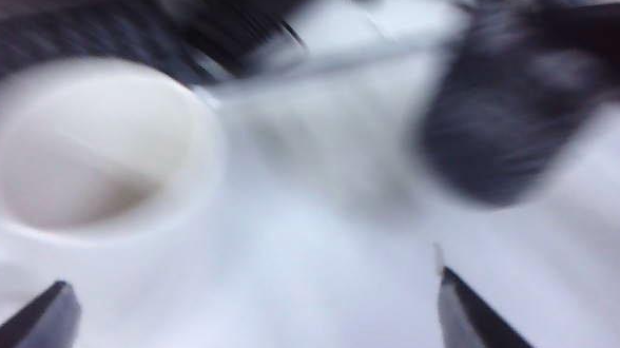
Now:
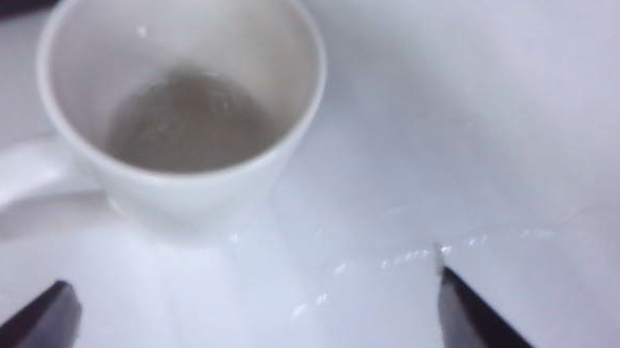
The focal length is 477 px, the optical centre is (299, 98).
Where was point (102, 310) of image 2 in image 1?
out of view
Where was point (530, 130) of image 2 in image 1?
[464, 211]
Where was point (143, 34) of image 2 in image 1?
[71, 133]
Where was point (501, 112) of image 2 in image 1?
[433, 197]
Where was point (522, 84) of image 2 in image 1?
hidden
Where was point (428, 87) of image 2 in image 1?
[362, 179]
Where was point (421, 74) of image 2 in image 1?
[355, 168]
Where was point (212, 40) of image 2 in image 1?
[133, 136]
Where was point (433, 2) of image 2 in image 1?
[364, 107]
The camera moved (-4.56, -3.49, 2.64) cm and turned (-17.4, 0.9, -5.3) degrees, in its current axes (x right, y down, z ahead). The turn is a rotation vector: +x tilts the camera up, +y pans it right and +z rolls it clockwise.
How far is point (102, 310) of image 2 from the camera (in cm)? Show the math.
In image 1: out of view, so can't triangulate
Estimated depth ≈ 21.9 cm
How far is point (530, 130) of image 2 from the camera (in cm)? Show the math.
In image 1: (464, 211)
Lens distortion: small
With the camera's turn undone = (464, 211) rotated by (17.4, -0.9, 5.3) degrees = (447, 78)
Shift in x = 447 - 530 = -83 px
Pixels from centre = 447 - 299 = 148 px
Depth = (focal length × move right - pixels from centre × move ahead) / shift = (477 × (-4.56) - 148 × 2.64) / (-83) = (-2175.12 - 390.72) / (-83) = -2565.84 / (-83) = 30.9 cm
